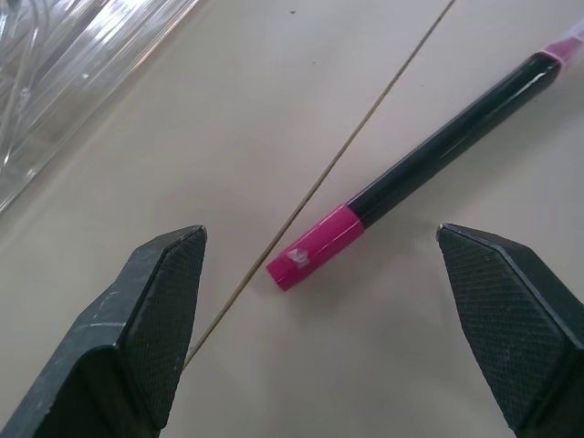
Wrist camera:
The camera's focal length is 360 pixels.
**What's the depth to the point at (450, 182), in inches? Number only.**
4.2

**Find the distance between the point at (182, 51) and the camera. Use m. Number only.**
0.175

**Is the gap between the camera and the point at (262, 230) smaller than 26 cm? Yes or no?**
yes

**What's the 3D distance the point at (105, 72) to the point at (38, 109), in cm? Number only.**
3.5

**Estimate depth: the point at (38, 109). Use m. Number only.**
0.154

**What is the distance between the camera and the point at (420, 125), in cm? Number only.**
11.9

